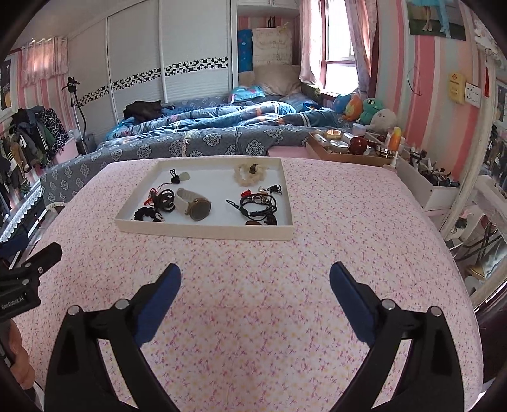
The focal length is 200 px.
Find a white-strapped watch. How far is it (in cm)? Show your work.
Pixel: (190, 203)
Edges: (185, 214), (198, 193)
Size in pixels = √((198 - 185)² + (214 - 193)²) = 25 px
Actual size ≈ 4.2 cm
Distance from the camera = focal length × actual size / size in pixels = 200 × 4.2 / 25 = 33.6 cm
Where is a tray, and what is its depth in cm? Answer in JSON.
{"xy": [212, 175], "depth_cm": 47.5}
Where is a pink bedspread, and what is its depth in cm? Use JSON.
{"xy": [256, 331], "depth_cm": 20.2}
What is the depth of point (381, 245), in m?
0.29
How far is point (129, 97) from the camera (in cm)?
217.9
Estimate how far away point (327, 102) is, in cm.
168.6
